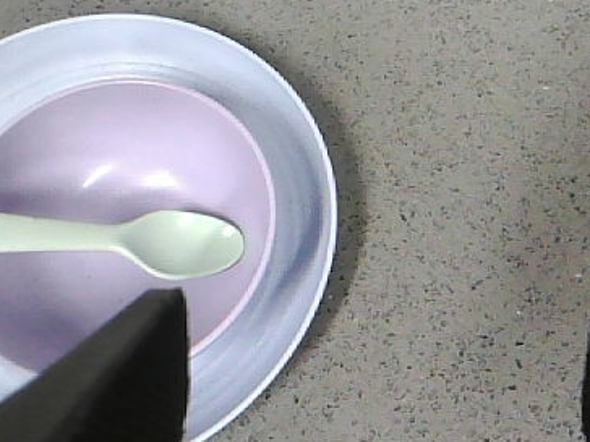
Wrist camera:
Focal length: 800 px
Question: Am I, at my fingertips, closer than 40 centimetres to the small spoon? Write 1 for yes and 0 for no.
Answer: 1

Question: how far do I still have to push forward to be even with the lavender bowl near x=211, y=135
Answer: Roughly 24.7 centimetres.

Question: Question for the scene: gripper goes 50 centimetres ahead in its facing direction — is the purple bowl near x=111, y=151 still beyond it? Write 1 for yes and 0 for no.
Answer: 0

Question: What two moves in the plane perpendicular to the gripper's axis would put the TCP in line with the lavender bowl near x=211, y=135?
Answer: Left: 8.1 centimetres / down: 5.5 centimetres.

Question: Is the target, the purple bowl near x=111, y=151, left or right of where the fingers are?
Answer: Left.

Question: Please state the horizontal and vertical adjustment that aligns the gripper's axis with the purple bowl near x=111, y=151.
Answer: Left: 13.2 centimetres / down: 6.7 centimetres.

